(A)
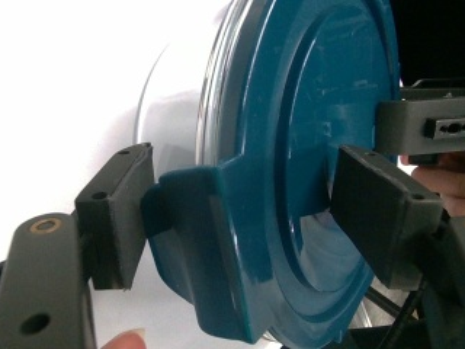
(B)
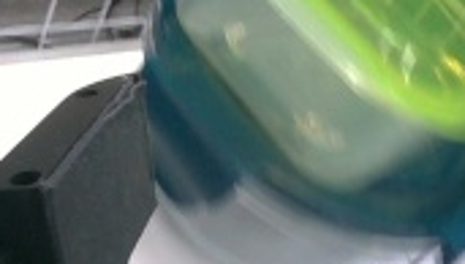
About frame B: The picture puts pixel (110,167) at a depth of 91 millimeters.
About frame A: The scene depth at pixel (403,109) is 133 millimeters.
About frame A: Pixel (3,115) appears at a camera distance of 124 millimeters.
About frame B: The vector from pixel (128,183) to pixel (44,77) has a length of 183 millimeters.
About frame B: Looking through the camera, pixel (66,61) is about 278 millimeters away.
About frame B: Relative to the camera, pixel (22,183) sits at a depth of 76 millimeters.
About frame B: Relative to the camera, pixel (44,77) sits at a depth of 267 millimeters.
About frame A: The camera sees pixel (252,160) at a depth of 82 millimeters.
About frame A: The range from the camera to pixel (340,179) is 105 millimeters.
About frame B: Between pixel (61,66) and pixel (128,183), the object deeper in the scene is pixel (61,66).
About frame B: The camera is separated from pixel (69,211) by 78 millimeters.
